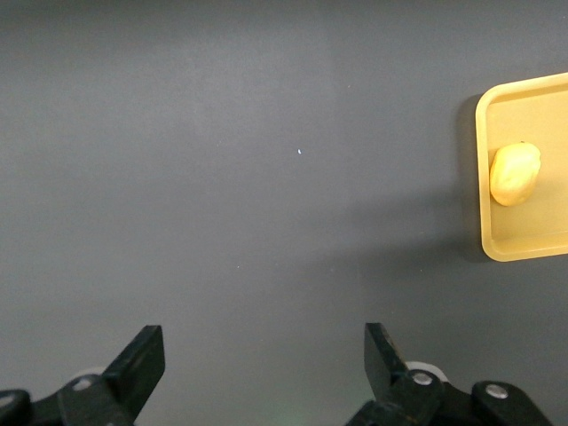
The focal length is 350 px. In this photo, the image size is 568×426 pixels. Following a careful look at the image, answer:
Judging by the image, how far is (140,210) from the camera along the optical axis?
1.864 ft

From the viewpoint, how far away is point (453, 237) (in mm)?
543

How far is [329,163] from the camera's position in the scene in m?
0.532

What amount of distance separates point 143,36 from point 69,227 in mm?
335

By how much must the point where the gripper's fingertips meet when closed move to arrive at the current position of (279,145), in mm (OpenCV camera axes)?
(-1, -171, 367)

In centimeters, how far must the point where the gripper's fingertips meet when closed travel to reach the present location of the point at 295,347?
46.9

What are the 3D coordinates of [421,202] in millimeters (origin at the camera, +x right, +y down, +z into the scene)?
(209, -22, 535)

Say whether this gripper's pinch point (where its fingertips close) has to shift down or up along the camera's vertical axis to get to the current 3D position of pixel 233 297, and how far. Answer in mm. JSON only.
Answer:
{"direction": "down", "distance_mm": 77}

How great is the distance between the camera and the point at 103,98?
1.749ft

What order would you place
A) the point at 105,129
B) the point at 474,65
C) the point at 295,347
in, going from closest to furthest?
the point at 474,65
the point at 105,129
the point at 295,347

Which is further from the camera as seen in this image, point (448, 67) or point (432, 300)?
point (432, 300)

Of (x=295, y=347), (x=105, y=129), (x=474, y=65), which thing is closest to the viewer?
(x=474, y=65)

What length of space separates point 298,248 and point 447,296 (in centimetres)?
25.9

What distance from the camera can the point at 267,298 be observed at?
0.586 m

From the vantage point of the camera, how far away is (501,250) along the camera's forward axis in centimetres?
51.8

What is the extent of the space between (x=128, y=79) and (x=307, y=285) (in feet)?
1.416

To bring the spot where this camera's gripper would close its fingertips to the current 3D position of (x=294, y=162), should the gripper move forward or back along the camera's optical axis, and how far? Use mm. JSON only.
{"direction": "forward", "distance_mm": 371}

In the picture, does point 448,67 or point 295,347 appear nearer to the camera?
point 448,67

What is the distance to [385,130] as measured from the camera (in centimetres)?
51.6

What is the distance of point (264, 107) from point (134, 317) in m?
0.428

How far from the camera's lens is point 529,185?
46.9cm

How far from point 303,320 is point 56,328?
0.454 metres

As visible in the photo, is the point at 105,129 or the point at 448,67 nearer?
the point at 448,67

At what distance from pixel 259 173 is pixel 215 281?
0.200m

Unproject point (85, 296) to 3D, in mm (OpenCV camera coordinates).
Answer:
(-359, 143, 609)

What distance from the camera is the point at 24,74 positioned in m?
0.533

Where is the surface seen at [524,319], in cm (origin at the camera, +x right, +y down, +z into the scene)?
(39.3, 16.9, 56.3)
